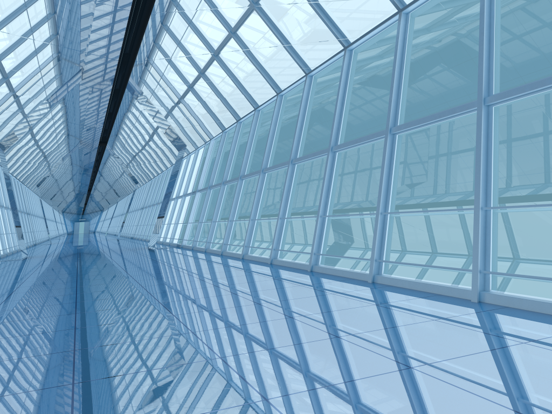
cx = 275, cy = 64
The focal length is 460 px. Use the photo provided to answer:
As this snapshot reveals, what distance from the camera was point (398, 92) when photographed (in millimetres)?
7855

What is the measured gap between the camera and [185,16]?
6.27 metres

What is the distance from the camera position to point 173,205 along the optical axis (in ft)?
64.5

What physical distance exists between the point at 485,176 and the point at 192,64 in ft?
17.5

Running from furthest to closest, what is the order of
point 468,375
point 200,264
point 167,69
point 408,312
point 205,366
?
1. point 200,264
2. point 167,69
3. point 408,312
4. point 205,366
5. point 468,375

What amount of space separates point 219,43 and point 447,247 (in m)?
41.3

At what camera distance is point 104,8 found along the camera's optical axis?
5.83 meters

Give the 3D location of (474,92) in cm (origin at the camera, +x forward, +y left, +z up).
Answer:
(4938, -2149, -305)

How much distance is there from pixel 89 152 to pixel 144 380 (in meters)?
15.1

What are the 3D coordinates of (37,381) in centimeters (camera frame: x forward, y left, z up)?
(312, 163, -217)

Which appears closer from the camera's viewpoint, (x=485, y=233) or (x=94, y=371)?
(x=94, y=371)

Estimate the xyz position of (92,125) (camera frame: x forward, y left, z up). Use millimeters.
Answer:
(12465, 5013, -1669)

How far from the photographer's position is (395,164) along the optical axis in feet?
136

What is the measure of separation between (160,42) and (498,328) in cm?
548

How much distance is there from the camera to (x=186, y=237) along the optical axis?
19.0m

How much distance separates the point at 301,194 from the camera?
32.6 meters

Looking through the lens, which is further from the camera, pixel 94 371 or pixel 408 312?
pixel 408 312

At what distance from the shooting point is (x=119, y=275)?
374 inches

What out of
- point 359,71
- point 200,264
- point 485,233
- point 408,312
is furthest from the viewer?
point 359,71

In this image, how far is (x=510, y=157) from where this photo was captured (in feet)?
157

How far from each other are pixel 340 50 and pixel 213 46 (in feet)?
11.7

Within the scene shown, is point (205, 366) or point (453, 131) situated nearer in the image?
point (205, 366)

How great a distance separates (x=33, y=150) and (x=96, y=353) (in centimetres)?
1641
